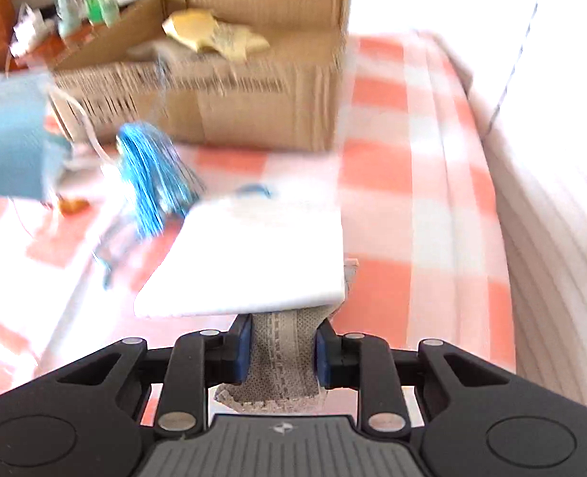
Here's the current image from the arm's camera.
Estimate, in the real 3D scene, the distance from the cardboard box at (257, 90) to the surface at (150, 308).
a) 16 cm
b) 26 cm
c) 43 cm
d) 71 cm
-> a
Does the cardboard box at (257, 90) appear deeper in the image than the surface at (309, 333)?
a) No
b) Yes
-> b
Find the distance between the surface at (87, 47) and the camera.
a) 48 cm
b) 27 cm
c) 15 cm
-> b
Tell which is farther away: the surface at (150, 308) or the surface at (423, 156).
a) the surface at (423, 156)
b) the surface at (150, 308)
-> a
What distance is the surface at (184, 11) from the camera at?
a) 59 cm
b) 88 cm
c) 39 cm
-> c
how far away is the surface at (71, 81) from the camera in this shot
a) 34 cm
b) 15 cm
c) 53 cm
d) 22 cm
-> d
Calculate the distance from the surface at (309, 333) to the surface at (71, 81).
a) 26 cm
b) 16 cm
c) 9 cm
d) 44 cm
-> a
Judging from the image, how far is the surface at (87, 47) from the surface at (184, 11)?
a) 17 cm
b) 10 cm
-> a
